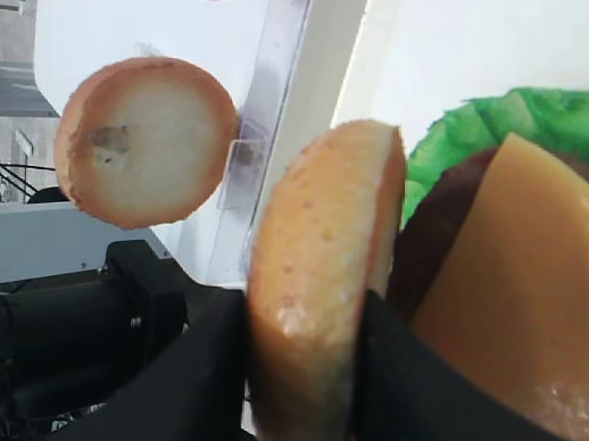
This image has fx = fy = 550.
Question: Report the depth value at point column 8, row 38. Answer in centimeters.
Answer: 298.9

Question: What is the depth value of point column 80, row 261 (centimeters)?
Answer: 96.9

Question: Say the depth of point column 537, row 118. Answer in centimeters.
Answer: 16.2

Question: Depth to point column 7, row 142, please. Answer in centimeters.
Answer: 471.5

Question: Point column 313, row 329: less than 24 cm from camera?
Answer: yes

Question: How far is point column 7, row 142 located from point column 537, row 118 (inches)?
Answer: 205.7

